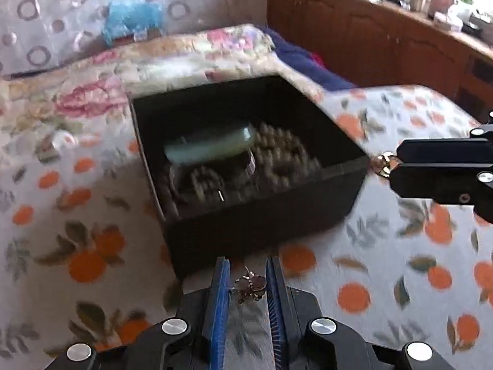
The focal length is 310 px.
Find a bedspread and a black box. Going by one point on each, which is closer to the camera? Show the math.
Bedspread: at (36, 167), depth ≈ 23.6 cm
Black box: at (236, 229), depth ≈ 16.4 cm
Compare the depths: 16.4 < 23.6
Answer: black box
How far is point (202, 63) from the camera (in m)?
1.098
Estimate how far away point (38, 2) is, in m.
1.258
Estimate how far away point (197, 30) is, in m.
1.880
